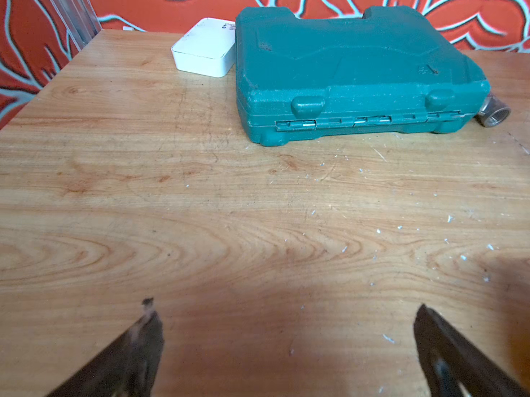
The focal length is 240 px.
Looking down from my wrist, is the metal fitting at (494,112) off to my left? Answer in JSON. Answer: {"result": false}
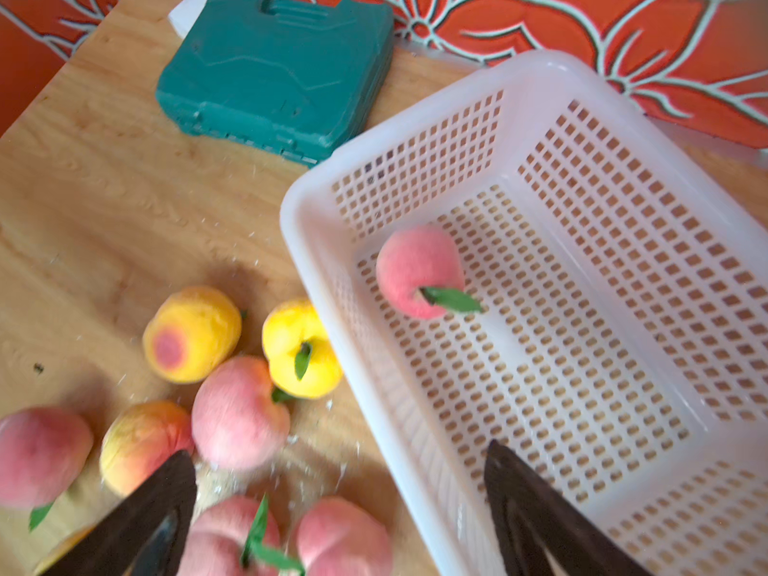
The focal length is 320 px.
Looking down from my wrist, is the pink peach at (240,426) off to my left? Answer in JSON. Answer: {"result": true}
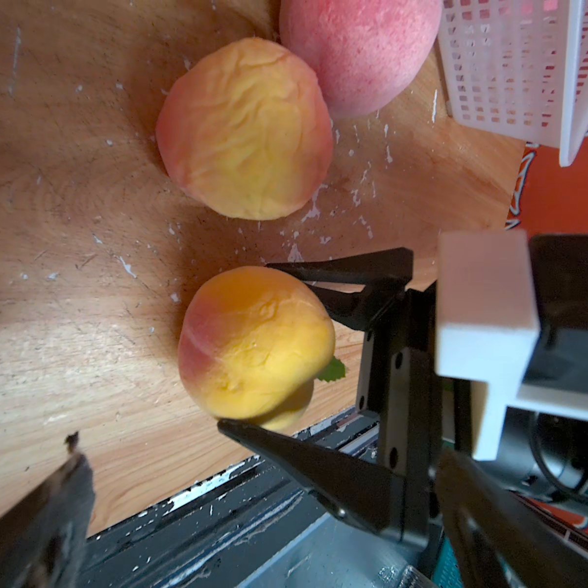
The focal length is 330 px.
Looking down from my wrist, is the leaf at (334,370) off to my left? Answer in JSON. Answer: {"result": false}
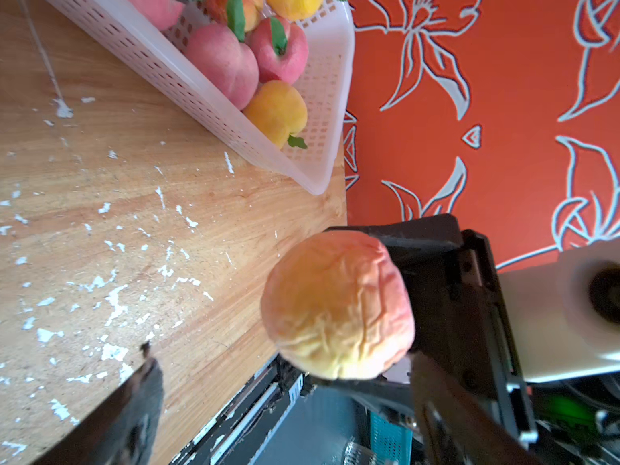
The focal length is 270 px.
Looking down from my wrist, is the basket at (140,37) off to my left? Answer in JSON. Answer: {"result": true}
